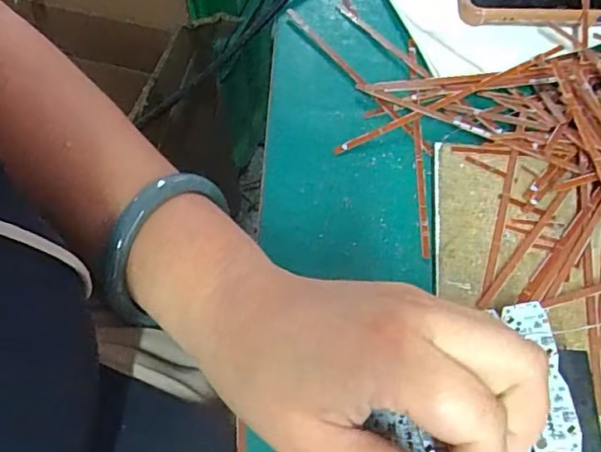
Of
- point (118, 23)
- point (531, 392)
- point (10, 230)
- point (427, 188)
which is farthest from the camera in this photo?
point (118, 23)

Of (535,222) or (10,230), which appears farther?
(535,222)

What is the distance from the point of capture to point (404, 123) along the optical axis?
320 mm

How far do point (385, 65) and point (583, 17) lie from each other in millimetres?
125

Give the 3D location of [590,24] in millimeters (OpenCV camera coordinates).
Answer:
(180, -125, 341)

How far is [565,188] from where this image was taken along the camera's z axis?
0.929 ft

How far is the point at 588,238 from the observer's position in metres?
0.27

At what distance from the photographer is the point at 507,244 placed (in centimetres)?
27.3

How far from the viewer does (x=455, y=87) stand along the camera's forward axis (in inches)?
12.62

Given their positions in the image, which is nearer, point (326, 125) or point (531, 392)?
point (531, 392)

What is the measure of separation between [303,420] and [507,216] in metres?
0.15

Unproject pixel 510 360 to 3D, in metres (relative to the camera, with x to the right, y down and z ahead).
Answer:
(0.068, 0.044, 0.180)

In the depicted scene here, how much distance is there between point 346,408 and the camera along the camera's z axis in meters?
0.19

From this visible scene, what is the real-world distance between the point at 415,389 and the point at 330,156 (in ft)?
0.55

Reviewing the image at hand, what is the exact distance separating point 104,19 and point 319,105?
0.57 m

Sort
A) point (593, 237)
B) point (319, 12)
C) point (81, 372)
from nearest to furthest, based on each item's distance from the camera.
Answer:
point (81, 372), point (593, 237), point (319, 12)

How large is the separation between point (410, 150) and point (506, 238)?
2.93 inches

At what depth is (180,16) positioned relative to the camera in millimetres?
752

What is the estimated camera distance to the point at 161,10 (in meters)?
0.75

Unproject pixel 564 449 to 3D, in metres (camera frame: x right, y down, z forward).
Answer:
(0.098, 0.083, 0.204)

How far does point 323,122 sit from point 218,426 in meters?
0.17

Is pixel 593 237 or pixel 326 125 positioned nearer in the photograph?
pixel 593 237

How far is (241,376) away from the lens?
19.9 centimetres
